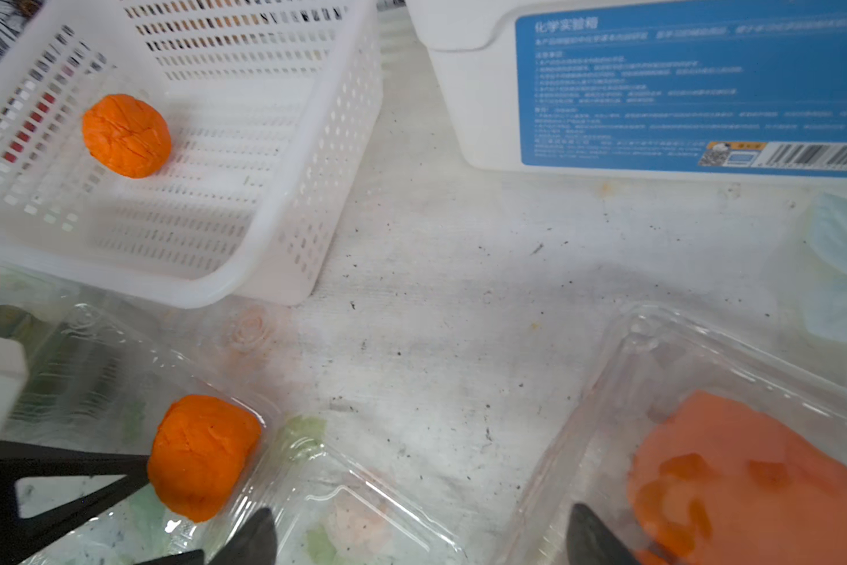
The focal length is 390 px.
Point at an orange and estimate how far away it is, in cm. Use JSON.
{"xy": [127, 139], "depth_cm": 35.4}
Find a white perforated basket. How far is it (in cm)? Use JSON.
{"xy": [235, 34], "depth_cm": 36.1}
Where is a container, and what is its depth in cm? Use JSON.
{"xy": [667, 60], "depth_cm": 18.0}
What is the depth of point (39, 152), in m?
0.36
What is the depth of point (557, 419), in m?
0.22
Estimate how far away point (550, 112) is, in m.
0.22
